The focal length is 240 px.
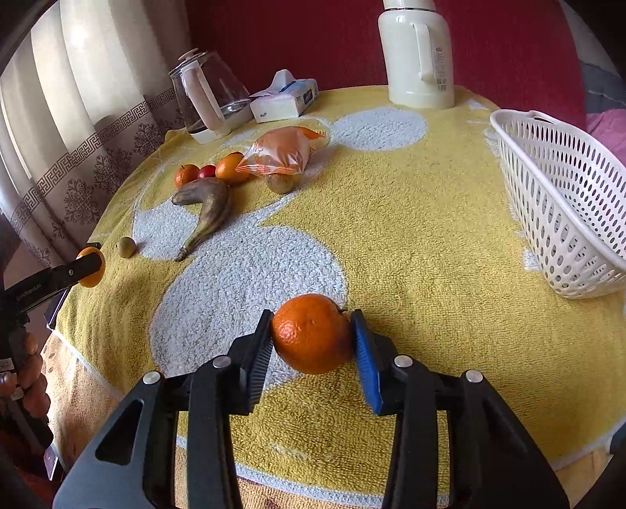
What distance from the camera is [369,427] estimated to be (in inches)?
3.49

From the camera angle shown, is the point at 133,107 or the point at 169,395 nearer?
the point at 169,395

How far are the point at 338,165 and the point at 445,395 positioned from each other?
0.226m

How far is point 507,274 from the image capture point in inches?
4.62

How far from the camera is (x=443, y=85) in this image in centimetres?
27.3

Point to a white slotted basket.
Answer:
(556, 204)

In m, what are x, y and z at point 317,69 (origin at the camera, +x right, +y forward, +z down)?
(0.028, 0.706, -0.703)

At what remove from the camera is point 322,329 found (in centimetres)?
9.7

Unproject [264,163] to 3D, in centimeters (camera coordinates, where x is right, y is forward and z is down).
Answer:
(-4.4, 21.8, -9.0)

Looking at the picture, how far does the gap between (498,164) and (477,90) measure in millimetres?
730

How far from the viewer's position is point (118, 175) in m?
0.526

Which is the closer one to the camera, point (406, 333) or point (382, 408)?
point (382, 408)

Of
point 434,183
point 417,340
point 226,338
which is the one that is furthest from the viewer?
point 434,183

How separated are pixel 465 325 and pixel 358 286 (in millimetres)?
69

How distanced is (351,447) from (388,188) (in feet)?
0.625

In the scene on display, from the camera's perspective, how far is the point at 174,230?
0.791 feet

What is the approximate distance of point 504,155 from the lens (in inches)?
4.63

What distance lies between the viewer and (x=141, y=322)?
0.164 meters
